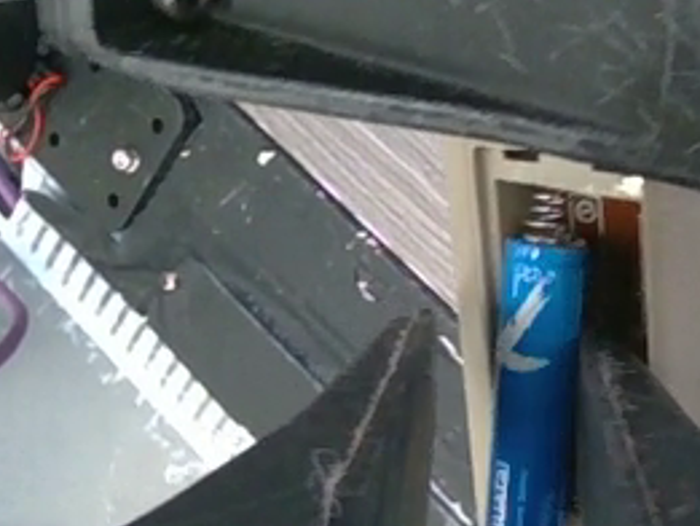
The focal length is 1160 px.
depth at point (409, 245): 17.3 inches.
viewer distance to point (695, 358): 5.1 inches.
lens-to-point (693, 409) distance: 5.1 inches.
closer one (point (331, 183), point (476, 390)): Point (476, 390).
Euclidean distance point (476, 390) to point (409, 245): 11.3 inches.
point (250, 291) depth estimate: 18.9 inches.
depth at point (116, 130): 19.6 inches.
point (331, 183) ↔ point (695, 358) distance: 13.0 inches.
